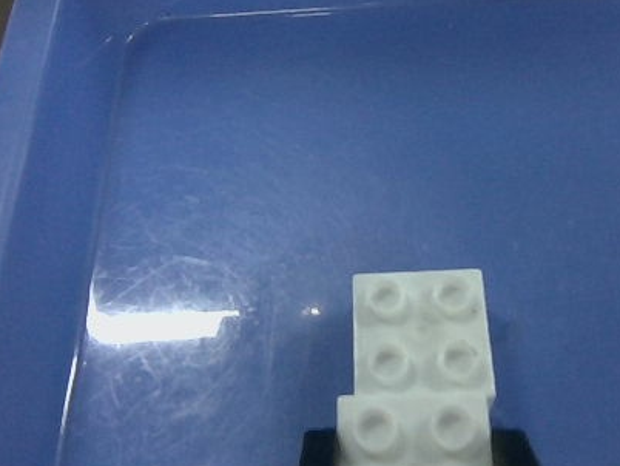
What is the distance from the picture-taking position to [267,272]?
203mm

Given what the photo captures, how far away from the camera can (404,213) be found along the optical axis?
207mm

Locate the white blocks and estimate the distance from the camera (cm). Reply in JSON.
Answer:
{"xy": [417, 415], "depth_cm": 15.2}

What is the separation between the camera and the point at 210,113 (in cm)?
23.3

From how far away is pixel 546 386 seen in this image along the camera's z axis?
179 mm

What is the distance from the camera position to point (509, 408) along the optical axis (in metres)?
0.178

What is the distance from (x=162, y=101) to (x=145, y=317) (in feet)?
0.248

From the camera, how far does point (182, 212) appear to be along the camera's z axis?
21.6cm

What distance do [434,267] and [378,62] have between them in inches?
3.04

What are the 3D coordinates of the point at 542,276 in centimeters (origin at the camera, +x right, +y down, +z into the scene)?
(6.4, 1.2, 19.3)

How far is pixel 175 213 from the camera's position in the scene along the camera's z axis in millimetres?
216

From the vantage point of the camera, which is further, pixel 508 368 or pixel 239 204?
pixel 239 204

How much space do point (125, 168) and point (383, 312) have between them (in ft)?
0.328

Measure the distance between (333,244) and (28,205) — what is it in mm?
83

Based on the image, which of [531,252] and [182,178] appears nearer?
[531,252]

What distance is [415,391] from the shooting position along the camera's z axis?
0.531 feet

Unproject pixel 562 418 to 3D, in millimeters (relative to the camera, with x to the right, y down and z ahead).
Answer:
(62, 46, 175)

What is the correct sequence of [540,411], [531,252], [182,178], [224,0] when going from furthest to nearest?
[224,0] > [182,178] > [531,252] > [540,411]
